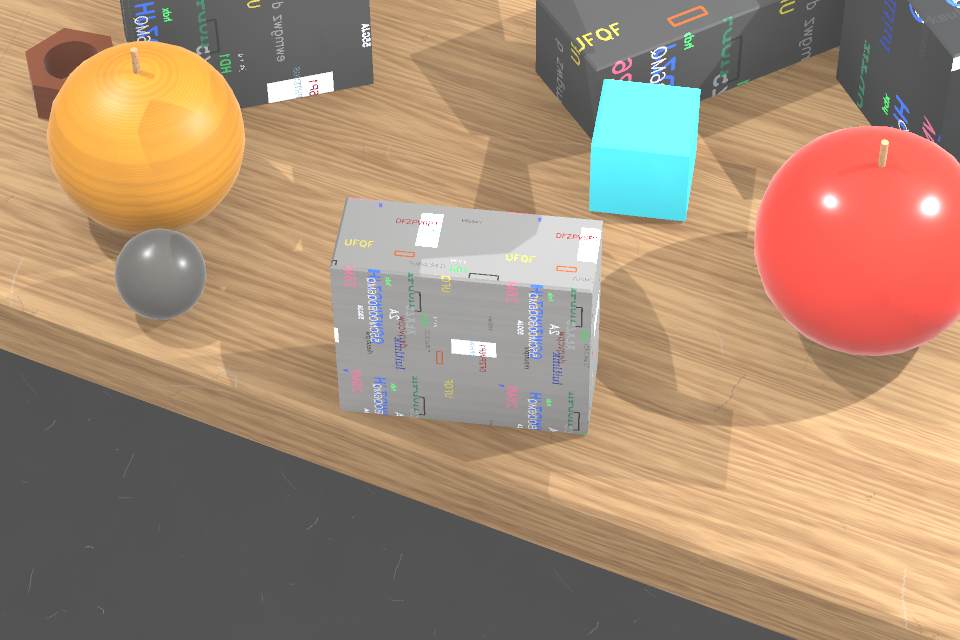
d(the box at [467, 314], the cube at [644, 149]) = 11.5 cm.
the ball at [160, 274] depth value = 91.2 cm.
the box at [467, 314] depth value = 86.1 cm.
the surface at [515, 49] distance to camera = 102.5 cm.
